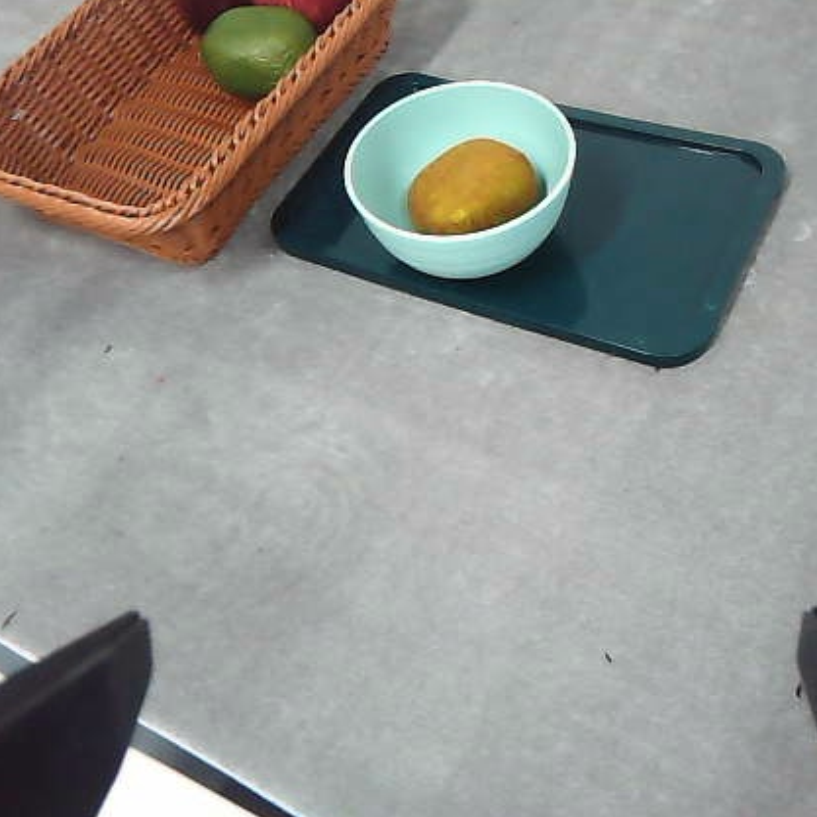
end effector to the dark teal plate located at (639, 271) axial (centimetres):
36.3
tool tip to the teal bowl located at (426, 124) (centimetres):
41.8
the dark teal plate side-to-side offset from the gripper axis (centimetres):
right: 8.8
